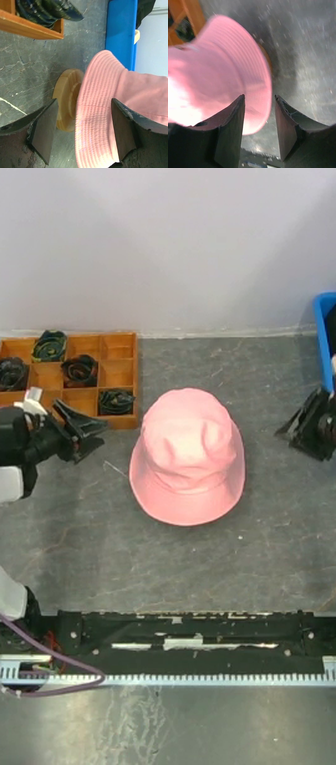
* **left or right from the gripper to the hat @ (201, 77):** Left.
* **approach-axis distance from the jaw tips to the hat @ (201, 77):** 5 cm.
